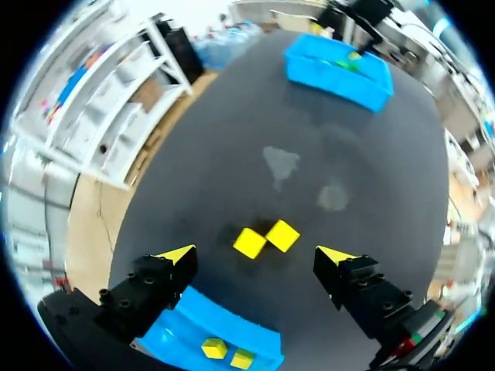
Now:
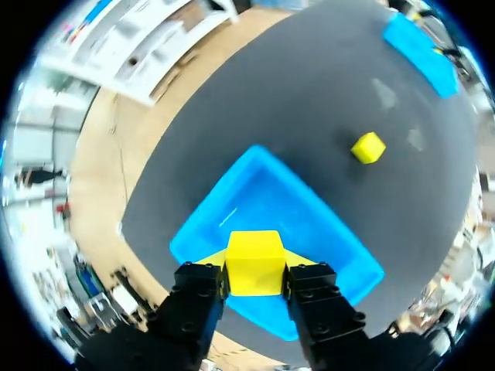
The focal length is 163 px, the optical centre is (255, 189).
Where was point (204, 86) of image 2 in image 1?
[130, 205]
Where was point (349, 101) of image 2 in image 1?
[234, 194]
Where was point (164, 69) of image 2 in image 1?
[133, 153]
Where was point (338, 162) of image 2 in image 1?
[229, 262]
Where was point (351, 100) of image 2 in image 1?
[236, 191]
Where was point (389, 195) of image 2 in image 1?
[300, 278]
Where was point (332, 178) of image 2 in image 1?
[226, 276]
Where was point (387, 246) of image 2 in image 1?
[316, 321]
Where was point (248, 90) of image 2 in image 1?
[155, 208]
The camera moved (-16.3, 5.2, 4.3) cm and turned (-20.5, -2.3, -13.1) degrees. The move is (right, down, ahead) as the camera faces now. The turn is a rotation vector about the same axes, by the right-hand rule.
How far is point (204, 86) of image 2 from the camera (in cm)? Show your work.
Same point in image 1: (130, 205)
Lens distortion: too large to triangulate
Depth by eye ≈ 23.1 cm
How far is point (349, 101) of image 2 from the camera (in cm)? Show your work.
Same point in image 1: (234, 194)
Lens distortion: too large to triangulate
Depth by eye ≈ 19.9 cm
